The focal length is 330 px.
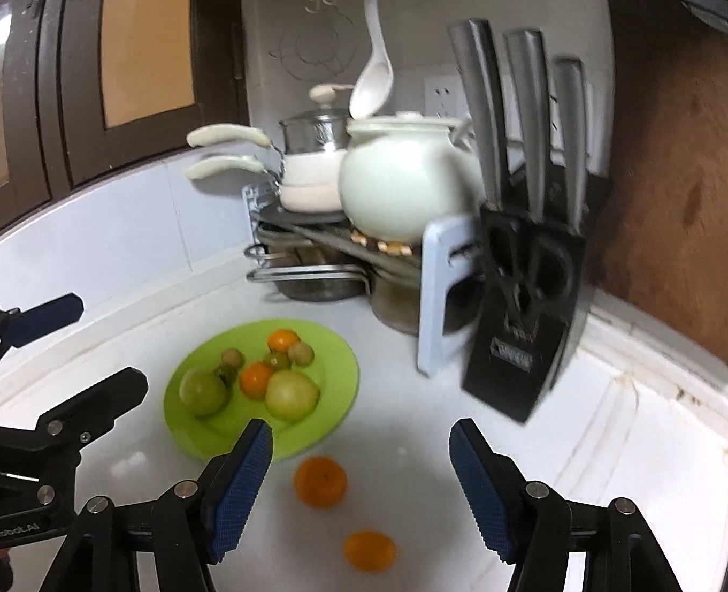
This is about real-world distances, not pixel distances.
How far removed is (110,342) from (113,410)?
47.2cm

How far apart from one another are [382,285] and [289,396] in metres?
0.186

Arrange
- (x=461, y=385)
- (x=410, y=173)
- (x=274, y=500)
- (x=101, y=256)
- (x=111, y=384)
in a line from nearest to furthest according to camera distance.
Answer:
(x=111, y=384)
(x=274, y=500)
(x=410, y=173)
(x=461, y=385)
(x=101, y=256)

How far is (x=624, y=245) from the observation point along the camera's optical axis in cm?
27.6

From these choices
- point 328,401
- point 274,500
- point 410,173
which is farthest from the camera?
point 328,401

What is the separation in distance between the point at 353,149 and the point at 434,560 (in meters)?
0.365

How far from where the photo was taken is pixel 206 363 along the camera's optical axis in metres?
0.365

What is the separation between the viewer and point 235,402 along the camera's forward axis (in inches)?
12.57

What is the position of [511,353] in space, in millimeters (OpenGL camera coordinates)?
(132, -49, -271)

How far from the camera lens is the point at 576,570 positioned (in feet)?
0.471

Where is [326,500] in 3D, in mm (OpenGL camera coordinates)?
(-28, -149, -207)

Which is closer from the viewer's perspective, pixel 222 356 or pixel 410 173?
pixel 410 173

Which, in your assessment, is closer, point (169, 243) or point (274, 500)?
point (274, 500)

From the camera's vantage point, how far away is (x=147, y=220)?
0.447m

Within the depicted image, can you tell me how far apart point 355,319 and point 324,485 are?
0.875ft

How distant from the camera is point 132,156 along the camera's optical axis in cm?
43.5

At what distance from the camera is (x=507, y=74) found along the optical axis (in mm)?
324

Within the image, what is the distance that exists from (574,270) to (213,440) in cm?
32.9

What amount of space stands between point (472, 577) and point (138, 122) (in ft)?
2.425

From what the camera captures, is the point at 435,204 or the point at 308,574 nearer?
the point at 308,574

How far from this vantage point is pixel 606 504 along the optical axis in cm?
18.6

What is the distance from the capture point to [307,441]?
261 millimetres

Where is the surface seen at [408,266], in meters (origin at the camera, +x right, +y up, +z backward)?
(0.041, 0.028, -0.304)
